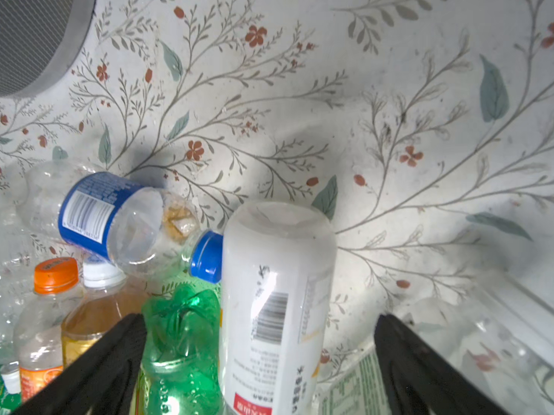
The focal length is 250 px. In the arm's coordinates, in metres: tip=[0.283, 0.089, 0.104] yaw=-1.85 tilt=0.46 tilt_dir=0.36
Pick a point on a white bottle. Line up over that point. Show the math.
White bottle: at (276, 299)
Going straight down, the gripper lands at: (282, 289)
Offset right in the picture ~ -0.003 m
Offset up in the picture ~ -0.005 m
Picture right, in the arm's axes = (cos(yaw), sin(yaw)) = (cos(-1.85), sin(-1.85)) = (-0.276, -0.961)
Picture up, in the arm's axes = (-sin(yaw), cos(yaw)) = (0.961, -0.276)
Move = offset right * picture right + offset up * picture up = -0.003 * (-0.276, -0.961) + (-0.005) * (0.961, -0.276) = (-0.004, 0.004) m
Target = tip + move = (0.283, 0.089) + (-0.004, 0.004) = (0.279, 0.093) m
Distance to move = sqrt((-0.004)**2 + 0.004**2) = 0.006 m
Already lined up (within 0.02 m)? 0.006 < 0.02, so yes
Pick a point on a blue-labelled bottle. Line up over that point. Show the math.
Blue-labelled bottle: at (107, 218)
Going straight down, the gripper lands at: (282, 289)
Offset right in the picture ~ -0.119 m
Offset up in the picture ~ 0.023 m
Picture right, in the arm's axes = (cos(yaw), sin(yaw)) = (cos(-1.85), sin(-1.85)) = (-0.276, -0.961)
Picture up, in the arm's axes = (-sin(yaw), cos(yaw)) = (0.961, -0.276)
Move = offset right * picture right + offset up * picture up = -0.119 * (-0.276, -0.961) + 0.023 * (0.961, -0.276) = (0.055, 0.108) m
Target = tip + move = (0.283, 0.089) + (0.055, 0.108) = (0.338, 0.197) m
Distance to move = sqrt(0.055**2 + 0.108**2) = 0.121 m
Already lined up (within 0.02 m)? 0.121 >= 0.02, so no
